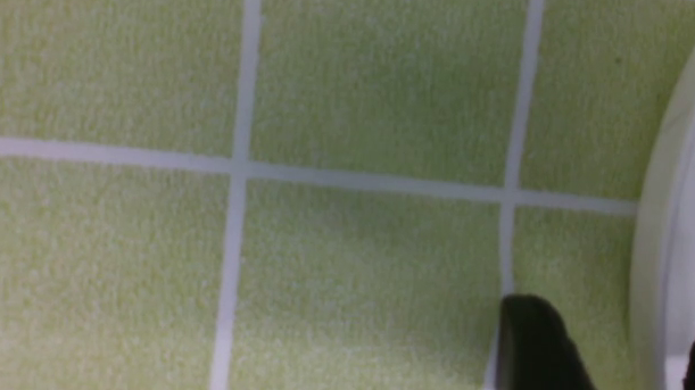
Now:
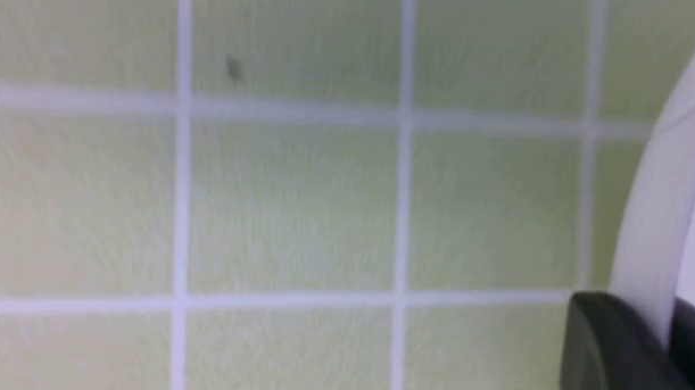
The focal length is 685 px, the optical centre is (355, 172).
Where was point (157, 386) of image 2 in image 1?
[205, 271]
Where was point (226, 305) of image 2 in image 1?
[296, 180]
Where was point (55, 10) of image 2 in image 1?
out of view
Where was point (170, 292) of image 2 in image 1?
[227, 157]
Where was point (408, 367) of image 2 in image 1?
[512, 281]
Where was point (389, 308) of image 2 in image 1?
[495, 206]
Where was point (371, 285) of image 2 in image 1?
[476, 175]
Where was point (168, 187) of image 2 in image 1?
[233, 21]
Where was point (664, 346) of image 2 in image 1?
on the gripper
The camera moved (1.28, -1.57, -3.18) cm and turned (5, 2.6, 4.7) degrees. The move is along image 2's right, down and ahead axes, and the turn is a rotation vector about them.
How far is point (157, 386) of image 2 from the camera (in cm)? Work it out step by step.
Match in image 1: (205, 271)
Lens distortion: small
Without the rotation = (205, 271) rotated by (-5, -2.6, -4.7) degrees = (181, 348)
Parallax in y = 348 − 386 = -38 px
Pixels from centre = 348 − 172 = 176 px
Depth = (focal length × move down − pixels from centre × move ahead) / parallax = (685 × (-1.57) − 176 × (-3.18)) / (-38) = (-1075.45 − (-559.68)) / (-38) = -515.77 / (-38) = 13.6 cm
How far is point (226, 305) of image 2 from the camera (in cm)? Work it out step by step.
Match in image 1: (296, 180)
Lens distortion: small
Without the rotation = (296, 180) rotated by (-5, -2.6, -4.7) degrees = (268, 246)
Parallax in y = 246 − 305 = -59 px
Pixels from centre = 246 − 172 = 74 px
Depth = (focal length × move down − pixels from centre × move ahead) / parallax = (685 × (-1.57) − 74 × (-3.18)) / (-59) = (-1075.45 − (-235.32)) / (-59) = -840.13 / (-59) = 14.2 cm
